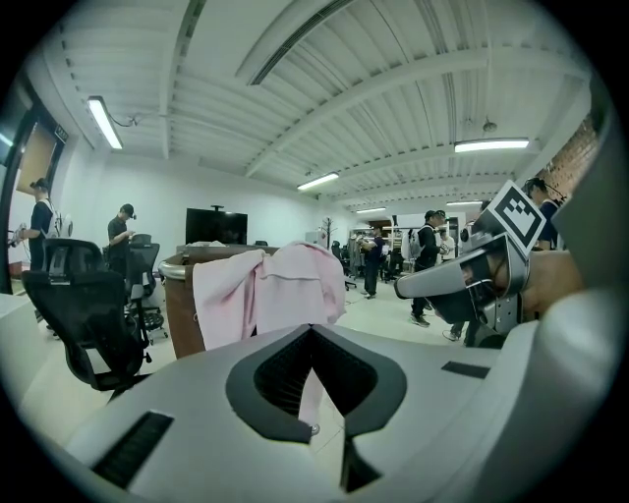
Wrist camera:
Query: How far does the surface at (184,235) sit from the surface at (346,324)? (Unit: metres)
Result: 3.39 meters
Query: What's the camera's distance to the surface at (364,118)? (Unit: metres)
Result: 1.66 meters
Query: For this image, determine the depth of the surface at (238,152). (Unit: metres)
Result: 2.57 meters
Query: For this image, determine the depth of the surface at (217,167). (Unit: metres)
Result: 2.82 meters
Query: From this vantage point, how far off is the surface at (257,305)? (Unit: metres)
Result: 0.23 meters
